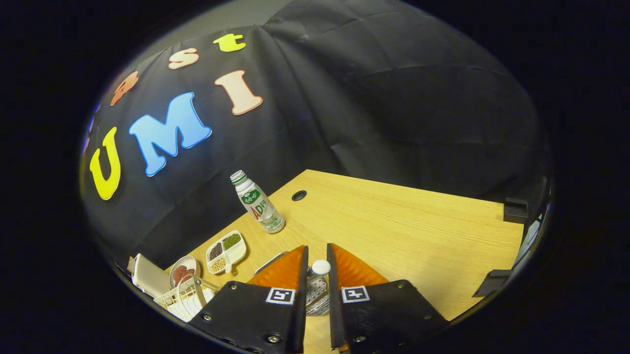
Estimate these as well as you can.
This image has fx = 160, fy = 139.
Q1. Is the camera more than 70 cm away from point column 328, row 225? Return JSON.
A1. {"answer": false}

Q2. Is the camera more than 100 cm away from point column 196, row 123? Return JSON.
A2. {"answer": false}

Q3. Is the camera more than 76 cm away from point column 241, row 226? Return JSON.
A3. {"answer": false}

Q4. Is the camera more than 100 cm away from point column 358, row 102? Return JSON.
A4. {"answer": false}

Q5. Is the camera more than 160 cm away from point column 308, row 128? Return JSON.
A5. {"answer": false}

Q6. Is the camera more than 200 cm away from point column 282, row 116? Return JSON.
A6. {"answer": false}

